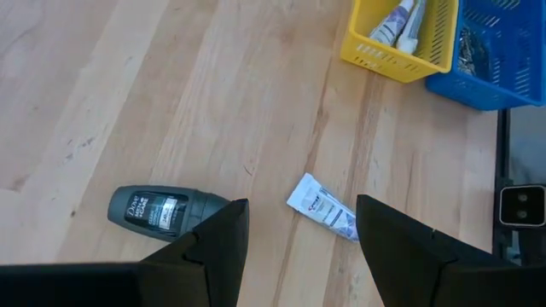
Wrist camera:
**Question:** Is the gripper going to be short of the small white tube at x=406, y=43 even after moving 20 inches in the direction it points?
A: Yes B: No
**Answer:** B

**Question:** With depth held fixed, what translation aligns the gripper with the small white tube at x=406, y=43?
A: 5.6 inches to the left, 2.7 inches down B: 5.6 inches to the left, 2.7 inches up C: 5.6 inches to the right, 2.7 inches down D: 5.6 inches to the right, 2.7 inches up
**Answer:** D

